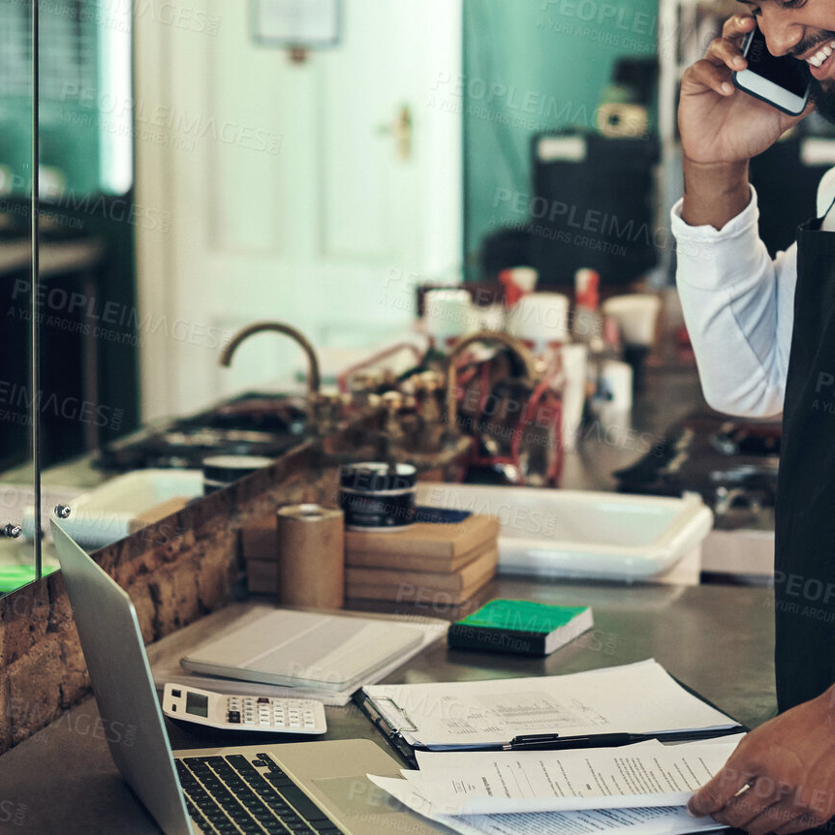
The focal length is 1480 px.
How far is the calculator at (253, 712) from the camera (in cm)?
161.1
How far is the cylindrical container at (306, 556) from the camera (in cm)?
203.7
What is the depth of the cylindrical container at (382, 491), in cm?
215.0
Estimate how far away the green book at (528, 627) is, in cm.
190.7
